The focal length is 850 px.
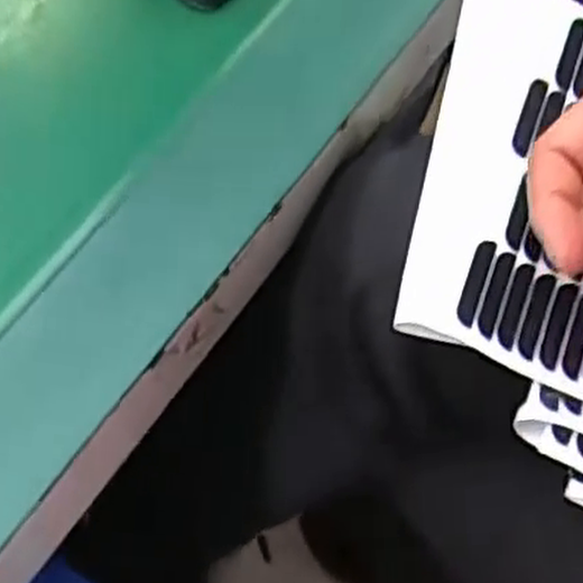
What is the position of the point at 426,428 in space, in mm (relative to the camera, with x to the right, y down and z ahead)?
(62, 65, 405)

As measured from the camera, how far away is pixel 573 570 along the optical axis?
16.12 inches

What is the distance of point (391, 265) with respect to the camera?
14.79 inches

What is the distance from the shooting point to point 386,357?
384mm

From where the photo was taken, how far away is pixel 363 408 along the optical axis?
1.304ft

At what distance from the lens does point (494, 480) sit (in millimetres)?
413

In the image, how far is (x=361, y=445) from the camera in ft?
1.366

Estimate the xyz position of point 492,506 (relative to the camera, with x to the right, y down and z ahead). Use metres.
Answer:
(0.096, 0.104, 0.415)

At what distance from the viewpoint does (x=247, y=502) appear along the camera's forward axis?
18.15 inches

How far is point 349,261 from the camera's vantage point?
377mm

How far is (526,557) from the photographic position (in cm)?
41.5
